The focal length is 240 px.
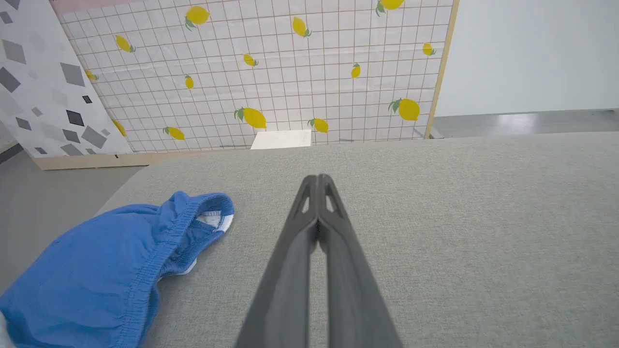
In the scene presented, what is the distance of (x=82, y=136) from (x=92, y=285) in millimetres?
1136

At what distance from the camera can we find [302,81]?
32.53 inches

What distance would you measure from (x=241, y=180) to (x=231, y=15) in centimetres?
60.7

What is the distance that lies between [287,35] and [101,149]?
0.947 m

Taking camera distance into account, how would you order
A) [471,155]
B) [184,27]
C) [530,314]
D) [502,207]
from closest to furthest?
[530,314]
[502,207]
[471,155]
[184,27]

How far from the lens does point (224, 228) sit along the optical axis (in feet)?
0.879

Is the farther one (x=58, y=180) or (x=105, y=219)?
(x=58, y=180)

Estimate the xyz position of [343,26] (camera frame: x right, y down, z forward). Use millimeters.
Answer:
(112, -427, 725)

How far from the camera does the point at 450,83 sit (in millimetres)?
997

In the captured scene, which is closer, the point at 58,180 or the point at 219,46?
the point at 219,46

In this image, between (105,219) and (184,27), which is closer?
(105,219)

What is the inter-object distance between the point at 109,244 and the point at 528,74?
1423 mm

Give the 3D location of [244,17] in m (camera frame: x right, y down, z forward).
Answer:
(-0.190, -0.451, 0.714)

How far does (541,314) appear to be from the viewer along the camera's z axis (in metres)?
0.177

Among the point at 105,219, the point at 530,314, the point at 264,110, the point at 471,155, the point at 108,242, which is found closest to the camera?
the point at 530,314

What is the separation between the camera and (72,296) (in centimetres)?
18.3

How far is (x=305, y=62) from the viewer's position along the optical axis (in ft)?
2.588

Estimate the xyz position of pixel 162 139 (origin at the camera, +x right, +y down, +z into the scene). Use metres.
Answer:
(-0.606, -0.107, 0.983)

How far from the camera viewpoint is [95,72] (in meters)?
0.816

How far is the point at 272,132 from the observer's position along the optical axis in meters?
0.948

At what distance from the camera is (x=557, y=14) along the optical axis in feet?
2.719

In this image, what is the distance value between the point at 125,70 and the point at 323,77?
2.279ft

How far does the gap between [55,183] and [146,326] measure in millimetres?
1333
